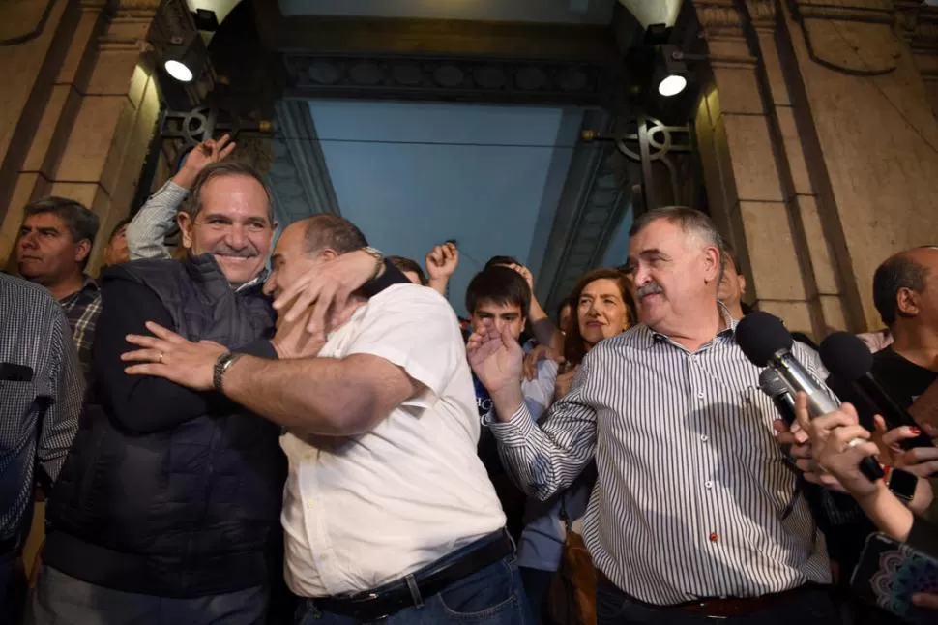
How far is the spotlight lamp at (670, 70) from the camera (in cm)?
447.7
